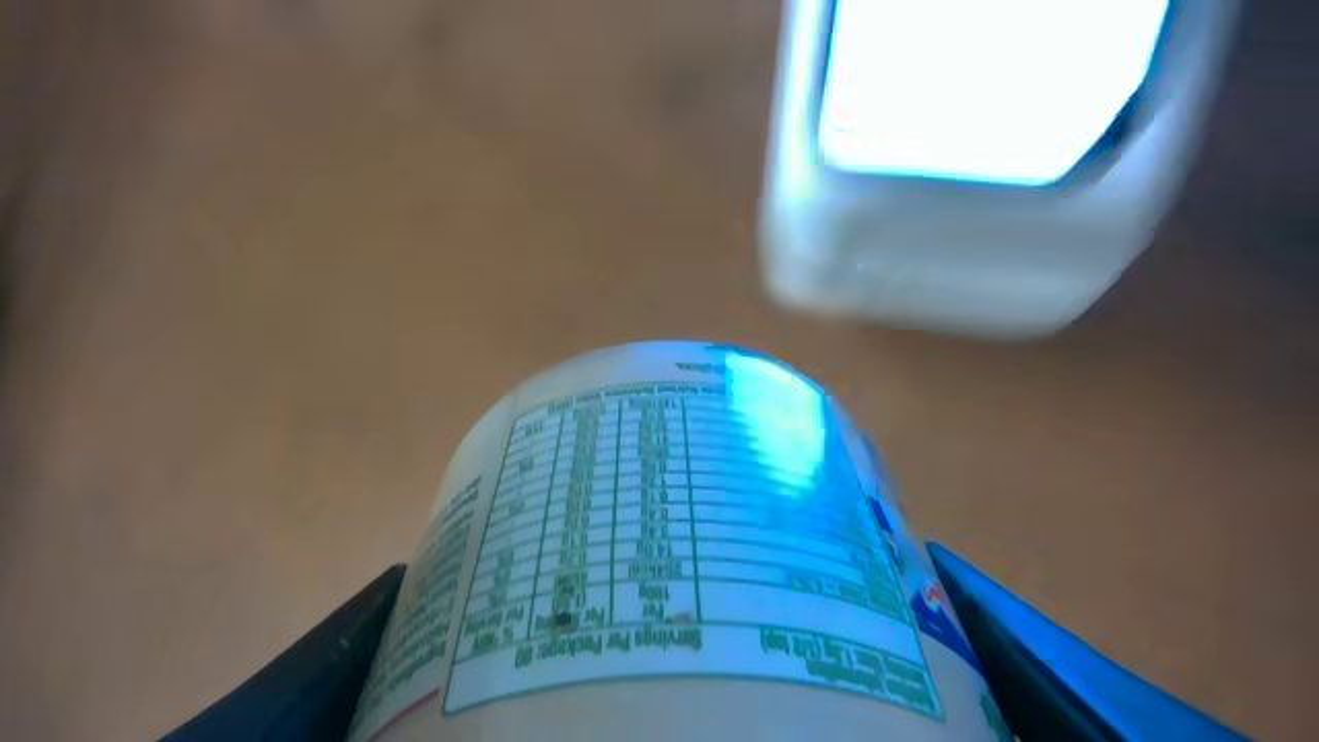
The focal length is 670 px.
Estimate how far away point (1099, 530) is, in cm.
20.0
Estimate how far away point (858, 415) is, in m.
0.22
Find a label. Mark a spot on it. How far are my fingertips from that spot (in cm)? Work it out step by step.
Where the fingertips would meet: pixel (652, 613), depth ≈ 9.5 cm
Label: pixel (685, 559), depth ≈ 6.3 cm
Ahead = object depth − fingertip depth = 6.3 − 9.5 = -3.2 cm
Right of the fingertips ≈ 0.3 cm
Down from the fingertips ≈ -1.7 cm
Distance = √(ahead² + right² + down²) = √((-3.2)² + 0.3² + (-1.7)²) = 3.6 cm
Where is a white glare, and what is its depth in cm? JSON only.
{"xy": [977, 85], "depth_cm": 14.6}
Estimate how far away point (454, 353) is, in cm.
26.6
